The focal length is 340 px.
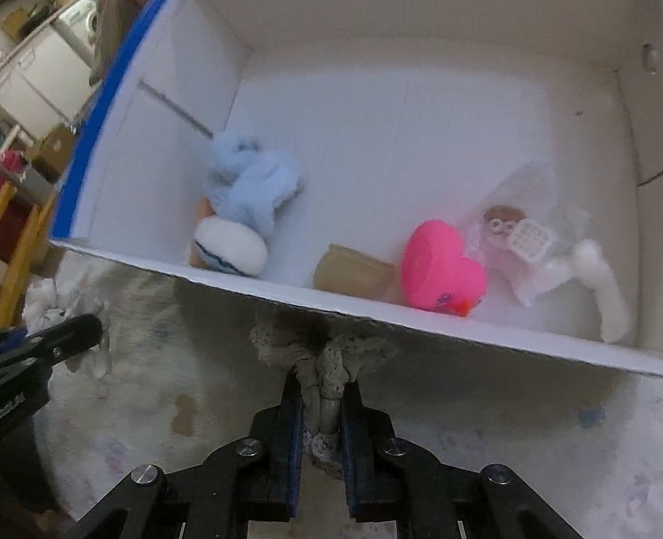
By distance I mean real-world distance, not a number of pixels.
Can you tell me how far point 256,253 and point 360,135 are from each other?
11.0 cm

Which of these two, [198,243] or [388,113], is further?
[388,113]

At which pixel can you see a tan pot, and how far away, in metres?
[354, 275], 0.193 metres

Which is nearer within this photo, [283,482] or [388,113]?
[283,482]

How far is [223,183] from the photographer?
0.207 meters

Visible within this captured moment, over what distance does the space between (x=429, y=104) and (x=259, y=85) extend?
149 millimetres

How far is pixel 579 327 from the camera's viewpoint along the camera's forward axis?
0.157m

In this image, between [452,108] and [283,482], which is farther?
[452,108]

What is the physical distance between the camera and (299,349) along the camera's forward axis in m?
0.128

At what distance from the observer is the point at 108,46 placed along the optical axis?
0.466 m

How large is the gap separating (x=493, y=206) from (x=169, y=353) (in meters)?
0.236

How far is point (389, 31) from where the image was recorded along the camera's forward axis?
22.6 centimetres

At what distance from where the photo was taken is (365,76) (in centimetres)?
23.2

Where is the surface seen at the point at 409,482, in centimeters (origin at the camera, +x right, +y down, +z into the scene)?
(1.7, 4.5, 6.0)

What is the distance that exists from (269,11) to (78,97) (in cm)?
264.6

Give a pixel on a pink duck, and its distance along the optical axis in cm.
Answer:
[441, 275], 16.4 cm

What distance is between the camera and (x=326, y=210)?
220mm

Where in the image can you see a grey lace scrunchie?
[325,357]

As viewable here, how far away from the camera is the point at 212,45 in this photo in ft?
0.778

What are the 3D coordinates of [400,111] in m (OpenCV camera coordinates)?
(0.049, -0.113, 0.218)
